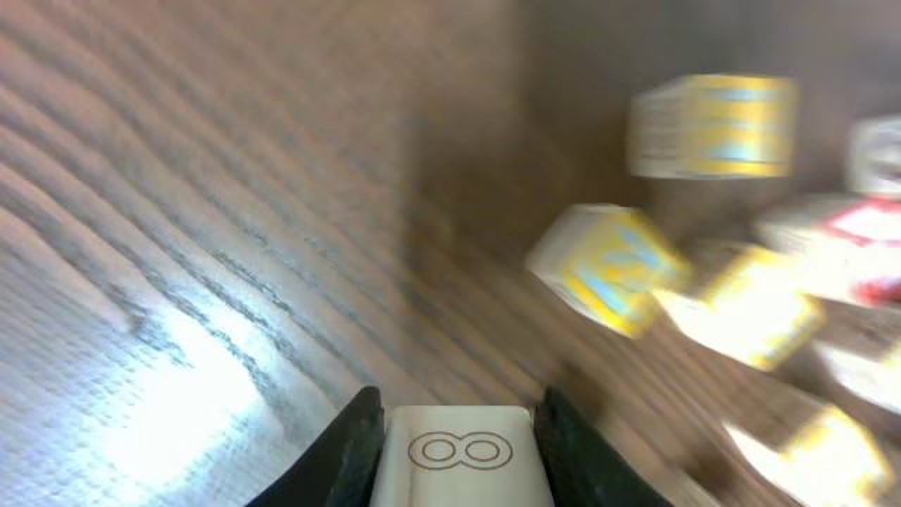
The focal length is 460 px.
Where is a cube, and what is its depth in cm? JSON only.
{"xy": [711, 128], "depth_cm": 14.2}
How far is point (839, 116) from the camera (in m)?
0.186
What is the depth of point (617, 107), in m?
0.168
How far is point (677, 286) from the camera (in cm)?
16.6
